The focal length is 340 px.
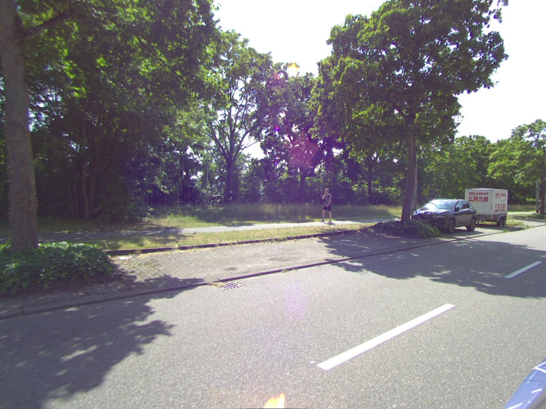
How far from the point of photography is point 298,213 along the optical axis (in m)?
20.7

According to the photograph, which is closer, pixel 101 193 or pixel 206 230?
pixel 206 230

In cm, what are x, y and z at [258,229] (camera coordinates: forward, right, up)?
(1313, -54, -92)

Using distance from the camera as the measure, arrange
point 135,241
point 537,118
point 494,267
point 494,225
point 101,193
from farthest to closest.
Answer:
point 537,118, point 494,225, point 101,193, point 135,241, point 494,267

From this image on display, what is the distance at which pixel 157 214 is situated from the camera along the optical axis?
16952mm

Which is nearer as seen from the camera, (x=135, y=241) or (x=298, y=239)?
(x=135, y=241)

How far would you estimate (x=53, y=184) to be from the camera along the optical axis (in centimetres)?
1584

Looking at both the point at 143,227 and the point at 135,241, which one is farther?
the point at 143,227

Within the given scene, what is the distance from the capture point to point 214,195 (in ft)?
93.4

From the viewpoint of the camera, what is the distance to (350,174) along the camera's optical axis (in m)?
29.6

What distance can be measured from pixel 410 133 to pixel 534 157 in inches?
1071

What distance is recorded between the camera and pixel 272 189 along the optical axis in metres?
36.1

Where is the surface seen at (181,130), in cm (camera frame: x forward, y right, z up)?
(1394, -379, 295)

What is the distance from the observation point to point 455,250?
1089 cm

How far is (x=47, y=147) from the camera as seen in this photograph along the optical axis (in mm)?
9968

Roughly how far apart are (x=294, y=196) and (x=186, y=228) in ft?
74.6

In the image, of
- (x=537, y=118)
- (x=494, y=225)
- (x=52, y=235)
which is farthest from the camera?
(x=537, y=118)

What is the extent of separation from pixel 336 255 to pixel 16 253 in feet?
23.2

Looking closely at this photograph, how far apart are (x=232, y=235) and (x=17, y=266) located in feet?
21.8

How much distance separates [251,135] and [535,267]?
26001 mm

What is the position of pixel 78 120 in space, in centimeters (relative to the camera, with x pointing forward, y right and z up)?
(1432, -825, 343)

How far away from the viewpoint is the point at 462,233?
15.9m

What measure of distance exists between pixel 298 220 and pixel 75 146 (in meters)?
10.8
